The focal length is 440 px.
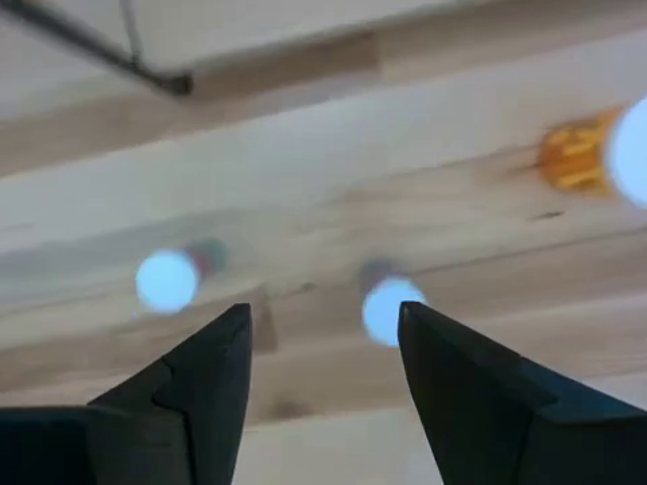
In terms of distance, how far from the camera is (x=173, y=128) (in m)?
0.234

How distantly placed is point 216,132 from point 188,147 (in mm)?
18

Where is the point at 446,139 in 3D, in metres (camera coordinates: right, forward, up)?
(0.063, 0.231, 0.053)

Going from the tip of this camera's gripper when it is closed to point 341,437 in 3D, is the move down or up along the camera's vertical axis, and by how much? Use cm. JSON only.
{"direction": "down", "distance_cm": 9.5}

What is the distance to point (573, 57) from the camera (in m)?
0.225

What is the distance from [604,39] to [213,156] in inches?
7.99

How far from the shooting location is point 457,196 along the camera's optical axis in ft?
0.771

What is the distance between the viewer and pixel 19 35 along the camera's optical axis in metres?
0.225

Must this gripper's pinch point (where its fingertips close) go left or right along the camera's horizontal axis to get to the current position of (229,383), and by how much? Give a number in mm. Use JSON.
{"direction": "left", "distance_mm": 18}

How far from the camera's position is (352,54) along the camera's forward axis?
0.226 m

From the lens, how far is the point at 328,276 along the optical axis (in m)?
0.243

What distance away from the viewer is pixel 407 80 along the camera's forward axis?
0.227m

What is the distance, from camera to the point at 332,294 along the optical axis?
0.803 feet

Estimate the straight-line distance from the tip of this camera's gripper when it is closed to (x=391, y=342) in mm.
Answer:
82

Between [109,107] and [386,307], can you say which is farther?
[109,107]

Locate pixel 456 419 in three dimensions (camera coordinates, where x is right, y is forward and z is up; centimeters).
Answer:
(2.4, 8.0, -3.2)

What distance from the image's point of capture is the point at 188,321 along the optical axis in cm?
25.0

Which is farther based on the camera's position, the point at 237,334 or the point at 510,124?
the point at 510,124

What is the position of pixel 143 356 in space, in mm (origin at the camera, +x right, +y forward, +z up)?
(-109, 254, -69)

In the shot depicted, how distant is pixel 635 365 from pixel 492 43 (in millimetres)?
186

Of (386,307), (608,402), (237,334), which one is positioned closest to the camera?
(608,402)

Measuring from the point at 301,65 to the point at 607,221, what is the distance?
17.6 cm

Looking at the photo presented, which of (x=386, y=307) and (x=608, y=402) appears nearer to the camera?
(x=608, y=402)

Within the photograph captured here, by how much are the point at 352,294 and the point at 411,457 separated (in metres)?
0.105

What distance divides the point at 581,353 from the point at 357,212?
14.3 centimetres

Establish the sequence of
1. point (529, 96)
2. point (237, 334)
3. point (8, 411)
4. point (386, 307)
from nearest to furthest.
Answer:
1. point (8, 411)
2. point (237, 334)
3. point (386, 307)
4. point (529, 96)

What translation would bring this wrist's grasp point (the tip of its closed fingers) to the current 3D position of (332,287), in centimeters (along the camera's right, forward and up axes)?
(0.4, 13.4, -0.5)
